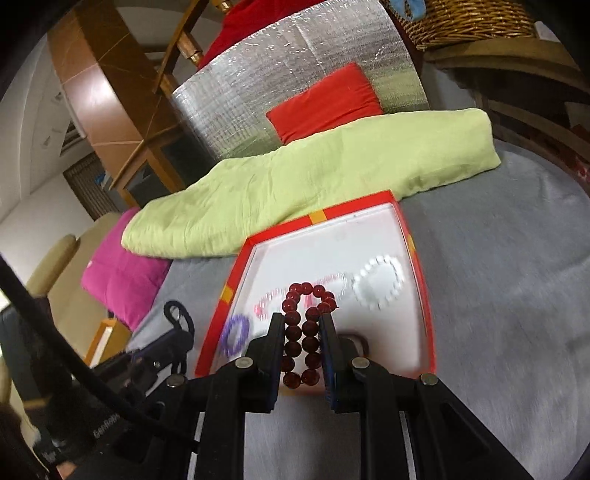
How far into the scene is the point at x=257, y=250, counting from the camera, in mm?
415
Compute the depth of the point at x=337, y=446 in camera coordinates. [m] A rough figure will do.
0.14
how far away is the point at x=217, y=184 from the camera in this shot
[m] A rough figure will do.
0.59
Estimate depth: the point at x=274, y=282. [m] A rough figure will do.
0.33
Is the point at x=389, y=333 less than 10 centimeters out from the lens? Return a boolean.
False
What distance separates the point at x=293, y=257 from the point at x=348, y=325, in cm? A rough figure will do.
16
